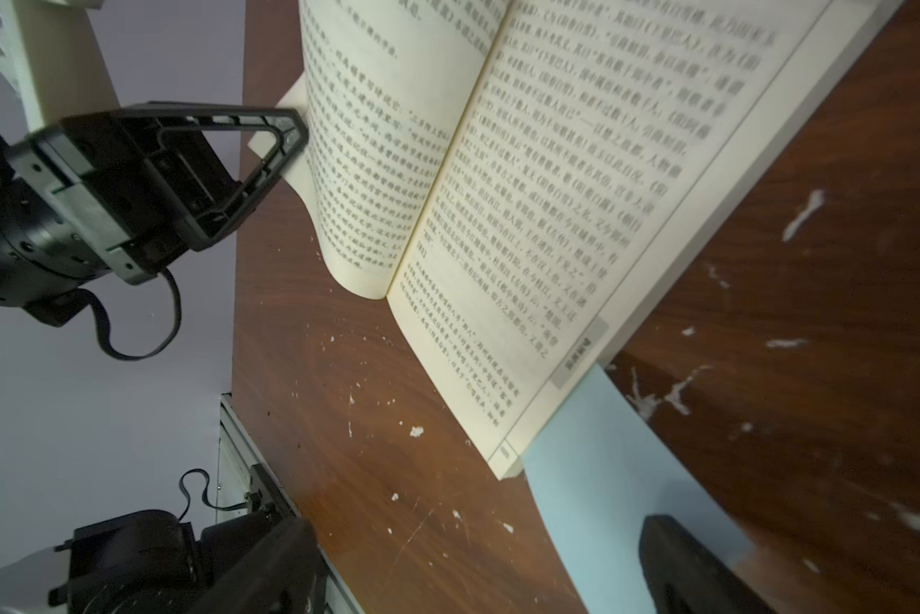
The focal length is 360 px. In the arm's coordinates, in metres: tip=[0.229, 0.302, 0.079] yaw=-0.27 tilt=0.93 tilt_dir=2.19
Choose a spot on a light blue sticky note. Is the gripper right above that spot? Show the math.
Light blue sticky note: at (605, 474)
Spot straight below the gripper: (580, 471)
Offset right in the picture ≈ 0.010 m
Offset up in the picture ≈ 0.001 m
Picture right, in the arm's axes = (cos(yaw), sin(yaw)) = (cos(-0.27), sin(-0.27)) = (0.964, -0.267)
Picture up, in the arm's axes = (-sin(yaw), cos(yaw)) = (0.267, 0.964)
Move = offset right × picture right + offset up × picture up = 0.010 × (0.964, -0.267) + 0.001 × (0.267, 0.964) = (0.010, -0.002) m
Target = tip + move = (0.229, 0.302) + (0.010, -0.002) = (0.239, 0.300) m
Distance to move = √(0.010² + (-0.002)²) = 0.010 m
Lined up (within 0.02 m)? 0.010 < 0.02, so yes
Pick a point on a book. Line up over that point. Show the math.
Book: at (541, 145)
Spot straight below the gripper: (580, 471)
Offset right in the picture ≈ -0.011 m
Offset up in the picture ≈ 0.122 m
Picture right, in the arm's axes = (cos(yaw), sin(yaw)) = (cos(-0.27), sin(-0.27)) = (0.964, -0.267)
Picture up, in the arm's axes = (-sin(yaw), cos(yaw)) = (0.267, 0.964)
Move = offset right × picture right + offset up × picture up = -0.011 × (0.964, -0.267) + 0.122 × (0.267, 0.964) = (0.022, 0.121) m
Target = tip + move = (0.229, 0.302) + (0.022, 0.121) = (0.251, 0.423) m
Distance to move = √(0.022² + 0.121²) = 0.123 m
Lined up to begin with (within 0.02 m)? 0.123 ≥ 0.02, so no
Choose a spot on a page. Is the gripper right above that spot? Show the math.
Page: at (619, 92)
Spot straight below the gripper: (580, 471)
Offset right in the picture ≈ 0.020 m
Offset up in the picture ≈ 0.129 m
Picture right, in the arm's axes = (cos(yaw), sin(yaw)) = (cos(-0.27), sin(-0.27)) = (0.964, -0.267)
Picture up, in the arm's axes = (-sin(yaw), cos(yaw)) = (0.267, 0.964)
Move = offset right × picture right + offset up × picture up = 0.020 × (0.964, -0.267) + 0.129 × (0.267, 0.964) = (0.054, 0.119) m
Target = tip + move = (0.229, 0.302) + (0.054, 0.119) = (0.283, 0.421) m
Distance to move = √(0.054² + 0.119²) = 0.131 m
Lined up (within 0.02 m)? 0.131 ≥ 0.02, so no
